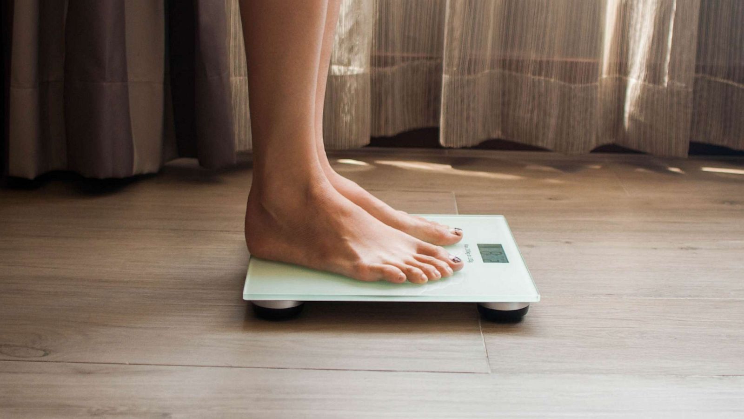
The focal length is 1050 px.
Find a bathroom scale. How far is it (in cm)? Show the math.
Position in the image: (468, 284)
Edge pixels: (242, 293), (526, 268)
Size in the image = √((526 - 242)² + (293 - 268)²) = 285 px
Physical size ≈ 29.5 cm
Depth = focal length · physical size / size in the image = 1050 · 29.5 / 285 = 108.7 cm
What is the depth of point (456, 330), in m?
1.065
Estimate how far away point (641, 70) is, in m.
1.589
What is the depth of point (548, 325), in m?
1.080
